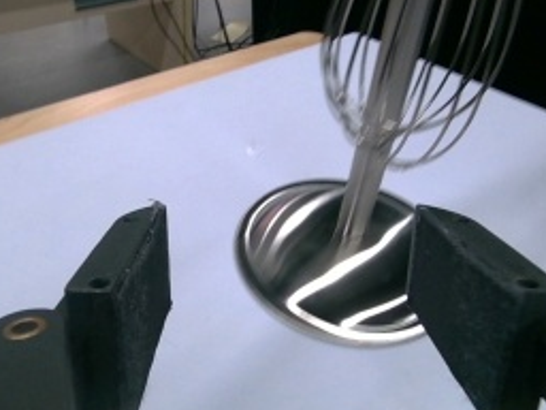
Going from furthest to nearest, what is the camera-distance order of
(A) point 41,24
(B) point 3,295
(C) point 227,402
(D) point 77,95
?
(D) point 77,95
(A) point 41,24
(B) point 3,295
(C) point 227,402

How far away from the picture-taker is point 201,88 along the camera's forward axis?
18.39 inches

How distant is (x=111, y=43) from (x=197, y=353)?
2.057m

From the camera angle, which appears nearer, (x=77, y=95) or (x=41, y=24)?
(x=41, y=24)

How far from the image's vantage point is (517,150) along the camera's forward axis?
0.428 meters

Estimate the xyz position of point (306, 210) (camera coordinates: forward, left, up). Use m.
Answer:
(0.325, -0.022, -0.004)

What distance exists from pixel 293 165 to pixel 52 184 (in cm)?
18.7

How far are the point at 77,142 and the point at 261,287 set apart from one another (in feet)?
0.696

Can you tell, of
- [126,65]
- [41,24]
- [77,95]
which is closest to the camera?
[41,24]

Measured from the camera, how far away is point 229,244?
306 millimetres

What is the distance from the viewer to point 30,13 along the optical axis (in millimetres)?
1270

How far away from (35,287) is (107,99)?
0.864ft

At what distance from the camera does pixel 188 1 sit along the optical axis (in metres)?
1.570

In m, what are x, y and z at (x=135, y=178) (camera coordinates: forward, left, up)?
(0.348, 0.105, 0.020)

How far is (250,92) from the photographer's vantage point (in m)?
0.468

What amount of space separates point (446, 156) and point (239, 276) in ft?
0.743

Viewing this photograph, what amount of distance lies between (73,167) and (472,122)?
1.201 feet

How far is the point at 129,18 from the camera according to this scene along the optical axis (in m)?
1.818

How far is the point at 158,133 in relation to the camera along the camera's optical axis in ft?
1.307

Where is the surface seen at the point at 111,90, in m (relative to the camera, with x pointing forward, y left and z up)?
(0.490, 0.174, 0.123)

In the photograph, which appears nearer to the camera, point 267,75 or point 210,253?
point 210,253

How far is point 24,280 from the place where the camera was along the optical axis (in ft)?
0.871

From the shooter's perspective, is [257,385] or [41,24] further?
[41,24]
